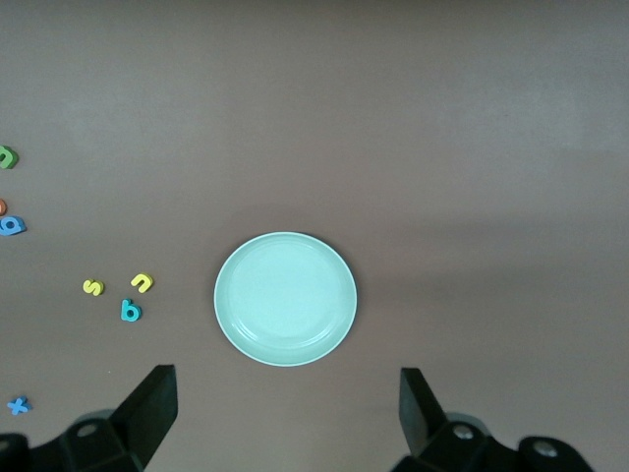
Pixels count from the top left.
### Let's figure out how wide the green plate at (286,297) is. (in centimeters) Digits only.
19.9

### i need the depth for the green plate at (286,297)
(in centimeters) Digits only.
55.0

